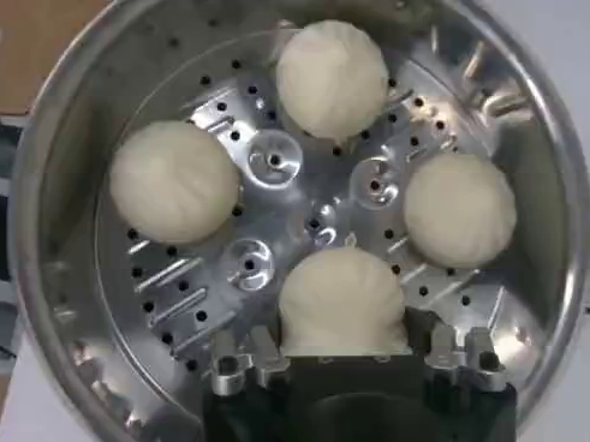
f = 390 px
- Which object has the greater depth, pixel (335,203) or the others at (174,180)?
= pixel (335,203)
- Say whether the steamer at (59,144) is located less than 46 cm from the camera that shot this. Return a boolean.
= True
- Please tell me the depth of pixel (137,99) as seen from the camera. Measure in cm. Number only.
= 26.5
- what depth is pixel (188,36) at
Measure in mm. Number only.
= 257
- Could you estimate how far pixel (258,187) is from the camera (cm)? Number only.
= 26.6
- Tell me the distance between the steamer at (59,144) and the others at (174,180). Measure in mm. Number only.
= 58
